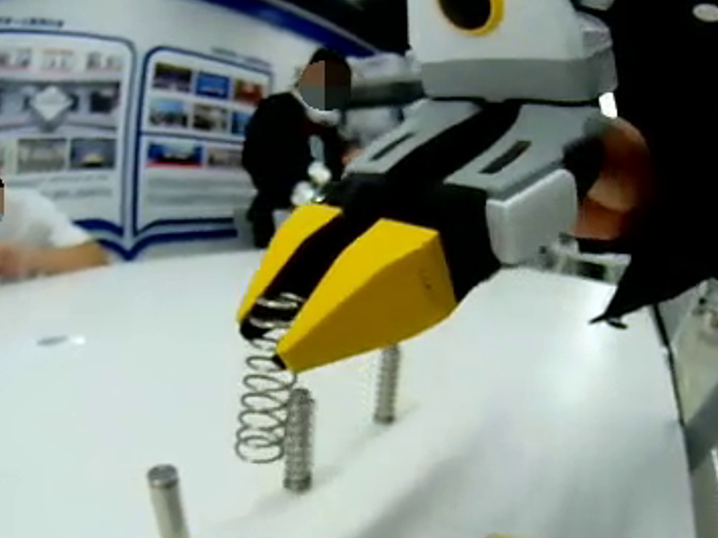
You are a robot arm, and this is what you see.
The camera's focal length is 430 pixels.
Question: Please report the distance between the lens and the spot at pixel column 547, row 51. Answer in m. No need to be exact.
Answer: 0.12 m

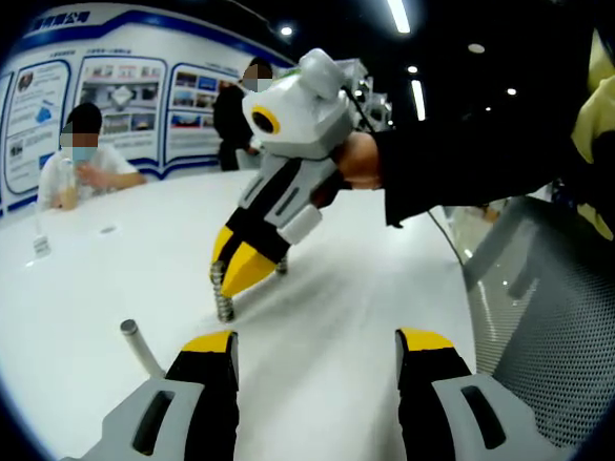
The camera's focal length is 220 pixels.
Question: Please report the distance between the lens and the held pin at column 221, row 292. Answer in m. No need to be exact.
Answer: 0.16 m

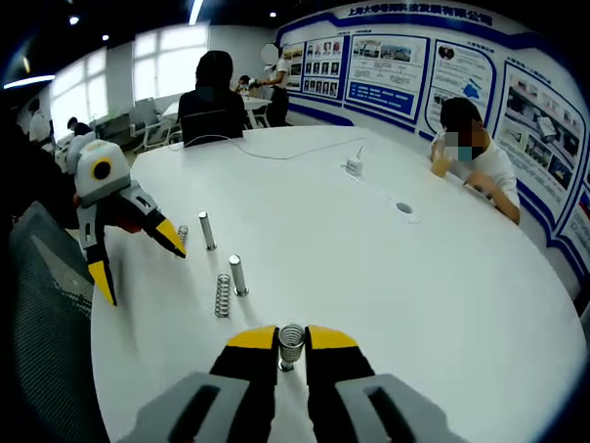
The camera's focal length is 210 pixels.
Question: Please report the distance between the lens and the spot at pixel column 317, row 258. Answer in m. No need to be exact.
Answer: 0.28 m

